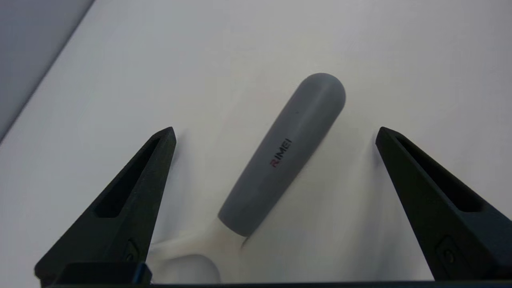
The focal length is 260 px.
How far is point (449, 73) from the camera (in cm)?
14.4
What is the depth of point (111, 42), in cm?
15.6
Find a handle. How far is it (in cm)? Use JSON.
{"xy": [313, 107], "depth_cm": 12.0}
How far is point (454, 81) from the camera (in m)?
0.143
